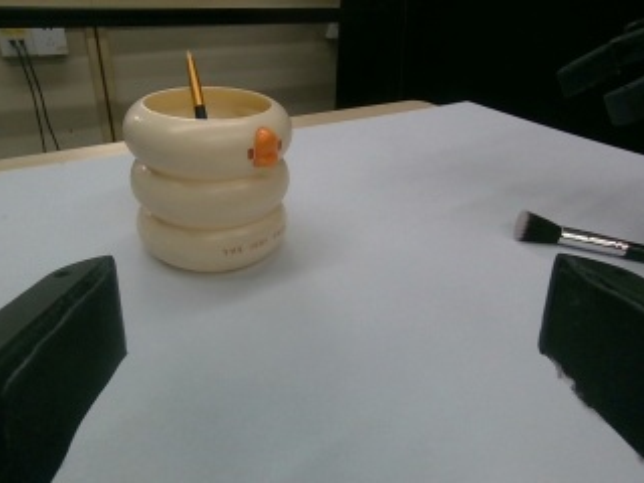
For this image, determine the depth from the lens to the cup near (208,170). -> approx. 24.1 centimetres
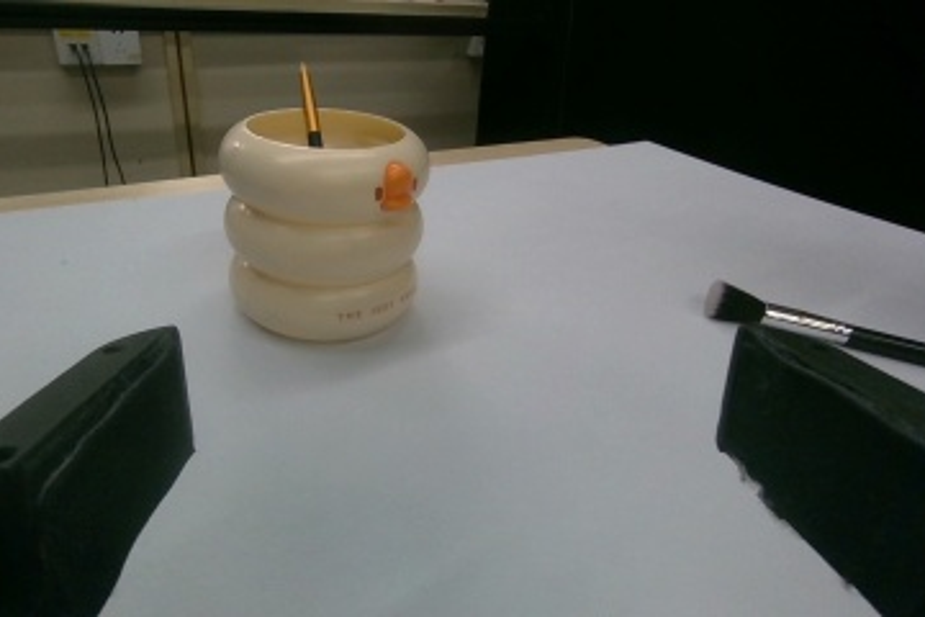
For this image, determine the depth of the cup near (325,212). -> approx. 24.6 centimetres
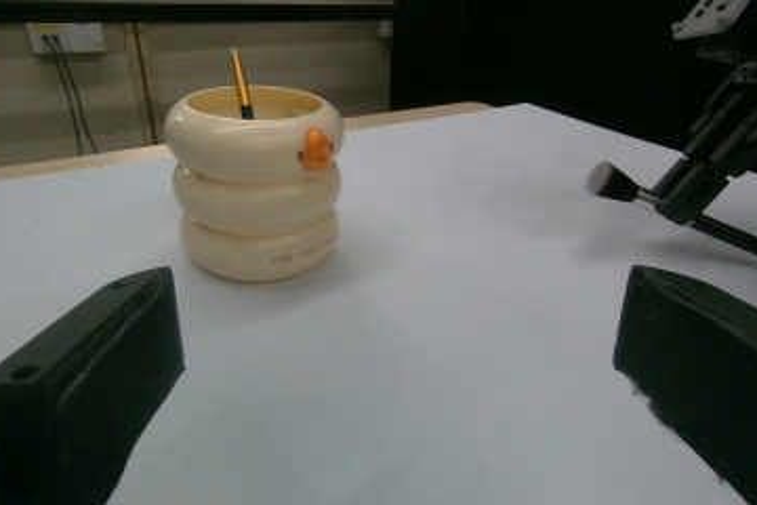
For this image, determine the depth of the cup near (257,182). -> approx. 24.2 centimetres
